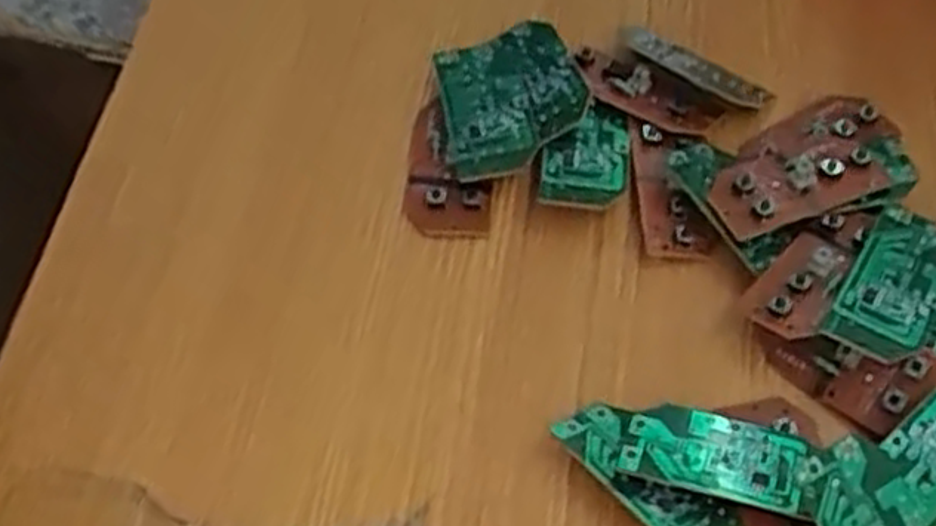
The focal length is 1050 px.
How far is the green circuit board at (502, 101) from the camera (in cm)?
36.7
